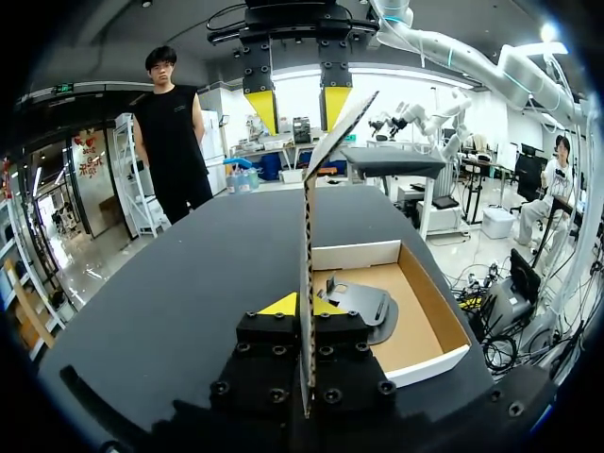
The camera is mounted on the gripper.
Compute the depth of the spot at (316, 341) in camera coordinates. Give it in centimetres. Looks like 7.0 cm.
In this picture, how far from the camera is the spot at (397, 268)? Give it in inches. Close to 10.7 in.
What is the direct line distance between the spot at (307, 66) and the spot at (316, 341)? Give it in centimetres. approx 502.1 cm
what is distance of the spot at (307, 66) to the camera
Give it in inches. 140.0 in or so.
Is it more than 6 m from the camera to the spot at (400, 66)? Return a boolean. False
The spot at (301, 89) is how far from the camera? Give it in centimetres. The depth is 399.9 cm.
